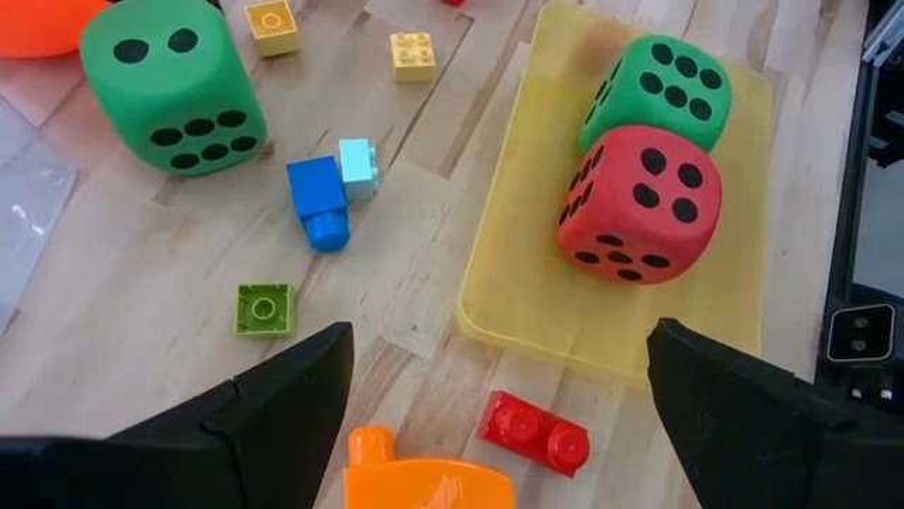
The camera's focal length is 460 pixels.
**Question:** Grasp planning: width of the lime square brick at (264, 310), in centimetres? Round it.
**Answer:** 3cm

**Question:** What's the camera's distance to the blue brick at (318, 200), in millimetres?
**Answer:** 297mm

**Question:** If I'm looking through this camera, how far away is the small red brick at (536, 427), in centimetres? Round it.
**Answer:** 27cm

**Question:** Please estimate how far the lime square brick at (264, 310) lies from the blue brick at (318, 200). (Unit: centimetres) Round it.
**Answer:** 8cm

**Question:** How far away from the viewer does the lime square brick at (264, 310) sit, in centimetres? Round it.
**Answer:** 28cm

